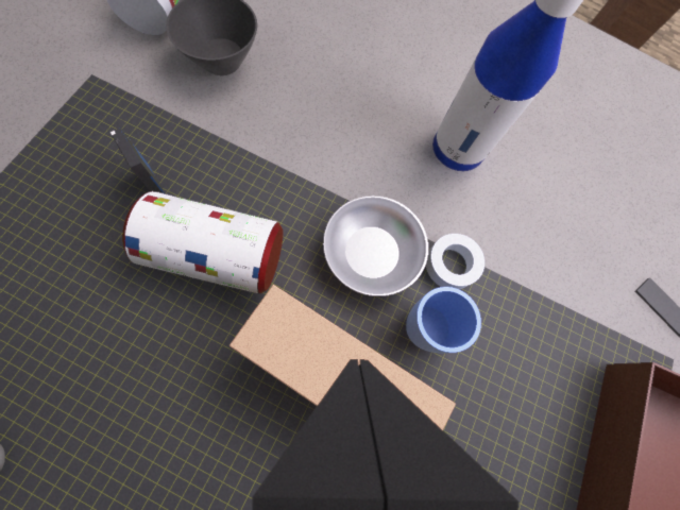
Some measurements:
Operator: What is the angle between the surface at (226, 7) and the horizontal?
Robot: roughly 65 degrees
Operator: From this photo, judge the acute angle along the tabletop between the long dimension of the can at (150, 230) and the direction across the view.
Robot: roughly 13 degrees
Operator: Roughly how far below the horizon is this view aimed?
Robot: roughly 72 degrees
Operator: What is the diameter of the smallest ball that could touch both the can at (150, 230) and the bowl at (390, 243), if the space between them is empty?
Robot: roughly 38 mm
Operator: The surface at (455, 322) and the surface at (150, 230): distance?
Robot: roughly 278 mm
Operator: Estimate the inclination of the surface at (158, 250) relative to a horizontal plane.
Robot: roughly 43 degrees
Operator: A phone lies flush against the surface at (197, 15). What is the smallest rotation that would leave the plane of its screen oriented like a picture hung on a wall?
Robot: roughly 27 degrees
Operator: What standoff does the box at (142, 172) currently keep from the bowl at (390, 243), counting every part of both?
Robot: roughly 166 mm
